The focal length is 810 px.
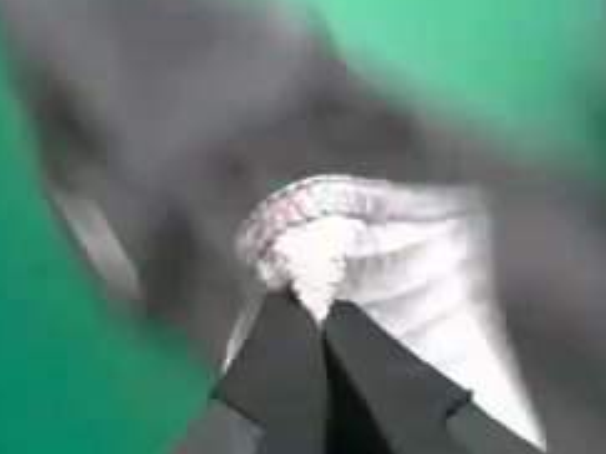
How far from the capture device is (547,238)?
1.127 ft

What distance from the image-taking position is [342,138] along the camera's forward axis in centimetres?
39.3

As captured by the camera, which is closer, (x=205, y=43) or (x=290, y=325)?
(x=290, y=325)

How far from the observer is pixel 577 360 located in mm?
316

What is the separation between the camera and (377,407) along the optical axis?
7.6 centimetres

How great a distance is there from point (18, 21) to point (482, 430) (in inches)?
18.84

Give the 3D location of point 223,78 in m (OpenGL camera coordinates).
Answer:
(-0.043, 0.080, -0.428)

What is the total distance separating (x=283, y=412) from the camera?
73 millimetres

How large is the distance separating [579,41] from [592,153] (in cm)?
6.4

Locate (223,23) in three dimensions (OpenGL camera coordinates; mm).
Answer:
(-45, 114, -448)

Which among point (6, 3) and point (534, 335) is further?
point (6, 3)

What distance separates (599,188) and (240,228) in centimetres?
15.8

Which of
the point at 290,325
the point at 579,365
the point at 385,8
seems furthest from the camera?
the point at 385,8

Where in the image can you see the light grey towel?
[312,248]

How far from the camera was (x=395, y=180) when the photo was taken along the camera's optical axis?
1.221 ft

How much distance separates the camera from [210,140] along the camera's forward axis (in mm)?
411

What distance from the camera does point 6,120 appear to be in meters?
0.467

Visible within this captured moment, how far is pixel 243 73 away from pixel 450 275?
16.2cm
